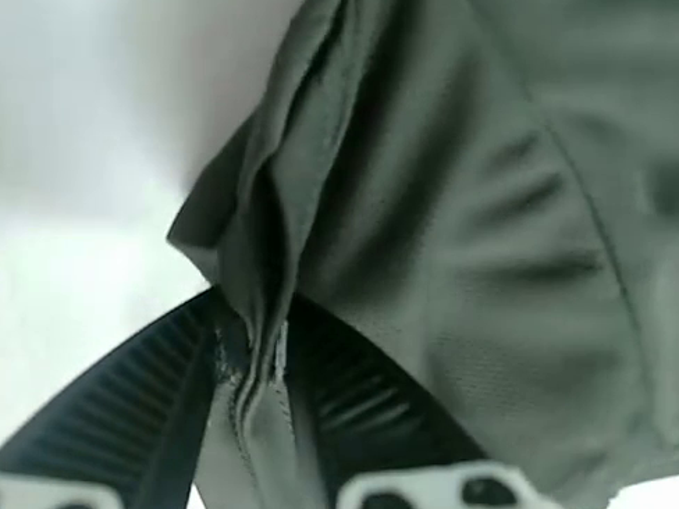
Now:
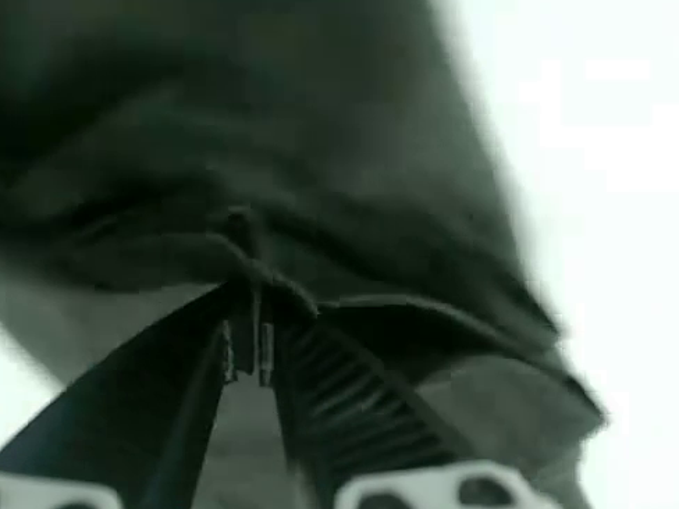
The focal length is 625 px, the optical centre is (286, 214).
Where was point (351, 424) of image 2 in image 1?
on the gripper
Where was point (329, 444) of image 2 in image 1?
on the gripper
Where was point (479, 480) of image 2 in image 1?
on the gripper
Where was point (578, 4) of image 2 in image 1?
out of view
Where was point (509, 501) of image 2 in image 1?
on the gripper
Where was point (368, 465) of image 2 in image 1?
on the gripper
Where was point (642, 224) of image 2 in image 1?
out of view
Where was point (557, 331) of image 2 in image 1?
out of view
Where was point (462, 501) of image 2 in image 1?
on the gripper
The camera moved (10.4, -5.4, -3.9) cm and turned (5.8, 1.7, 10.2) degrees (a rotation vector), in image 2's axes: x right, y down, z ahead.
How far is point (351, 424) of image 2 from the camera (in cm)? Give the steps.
Match in image 1: it moves with the camera, so can't triangulate
Depth by eye ≈ 9.2 cm
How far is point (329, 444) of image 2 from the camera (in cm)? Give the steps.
Match in image 1: it moves with the camera, so can't triangulate
Depth by eye ≈ 8.9 cm
